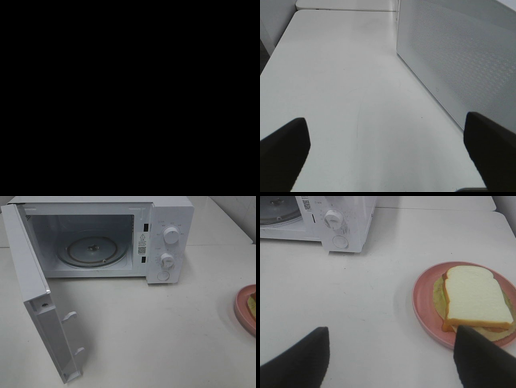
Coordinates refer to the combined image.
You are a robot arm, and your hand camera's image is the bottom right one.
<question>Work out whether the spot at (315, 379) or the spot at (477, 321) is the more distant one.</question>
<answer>The spot at (477, 321)</answer>
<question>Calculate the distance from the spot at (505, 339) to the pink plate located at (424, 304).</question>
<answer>15.3 cm</answer>
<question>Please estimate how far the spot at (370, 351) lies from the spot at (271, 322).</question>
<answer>20.0 cm</answer>
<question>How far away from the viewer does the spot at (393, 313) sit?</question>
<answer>43.2 cm</answer>
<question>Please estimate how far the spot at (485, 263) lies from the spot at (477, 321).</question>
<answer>21.7 cm</answer>
